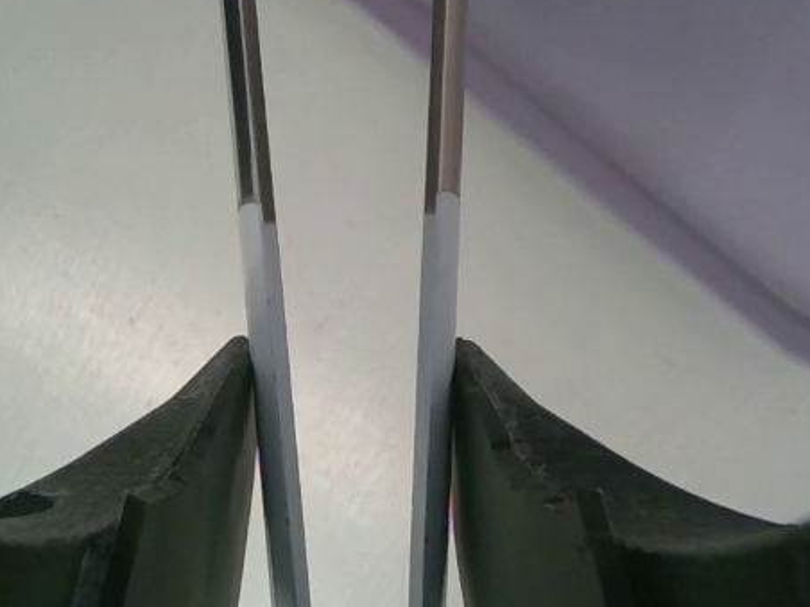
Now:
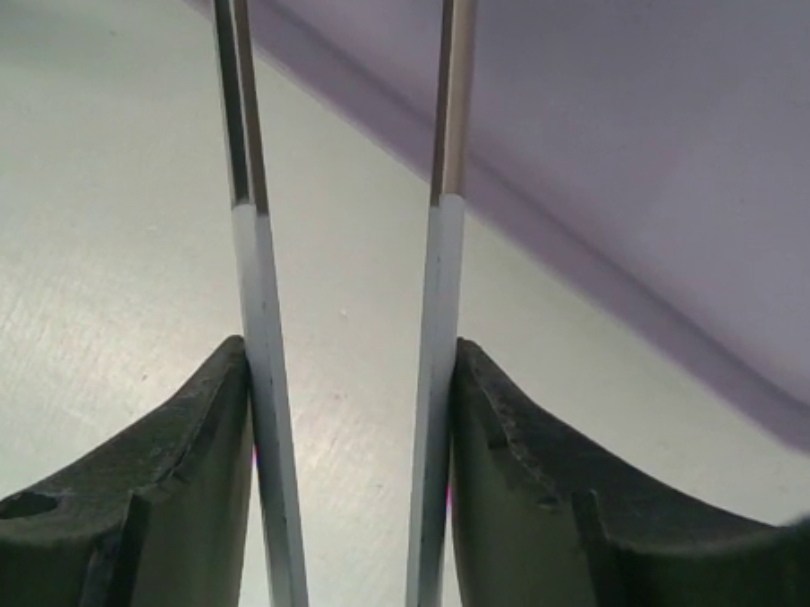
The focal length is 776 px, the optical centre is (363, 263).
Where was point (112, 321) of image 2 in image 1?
[122, 221]
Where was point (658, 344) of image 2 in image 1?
[665, 252]
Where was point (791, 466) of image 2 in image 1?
[799, 384]
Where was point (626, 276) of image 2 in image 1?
[633, 180]
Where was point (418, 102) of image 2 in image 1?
out of view
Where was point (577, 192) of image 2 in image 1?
[585, 91]
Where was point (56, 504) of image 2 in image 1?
on the gripper
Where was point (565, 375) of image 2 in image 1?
[571, 283]
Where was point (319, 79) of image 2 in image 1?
out of view
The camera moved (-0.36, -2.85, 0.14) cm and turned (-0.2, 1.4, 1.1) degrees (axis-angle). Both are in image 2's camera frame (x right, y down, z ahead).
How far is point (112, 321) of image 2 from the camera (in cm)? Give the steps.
Same point in image 1: (122, 221)
Lens distortion: small
With the camera's turn undone = (122, 221) rotated by (0.2, -1.4, -1.1) degrees = (100, 223)
Shift in y = 223 - 321 = -98 px
Pixels from centre = 223 - 263 = -40 px
Depth = (focal length * move down - pixels from centre * move ahead) / shift = (776 * (-2.85) - (-40) * 0.14) / (-98) = (-2211.6 - (-5.6)) / (-98) = -2206 / (-98) = 22.5 cm
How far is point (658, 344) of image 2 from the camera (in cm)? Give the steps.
Same point in image 1: (665, 252)
Lens distortion: small
With the camera's turn undone = (665, 252) rotated by (0.2, -1.4, -1.1) degrees = (643, 244)
Shift in y = 244 - 344 = -100 px
Pixels from centre = 244 - 263 = -19 px
Depth = (focal length * move down - pixels from centre * move ahead) / shift = (776 * (-2.85) - (-19) * 0.14) / (-100) = (-2211.6 - (-2.66)) / (-100) = -2208.94 / (-100) = 22.1 cm
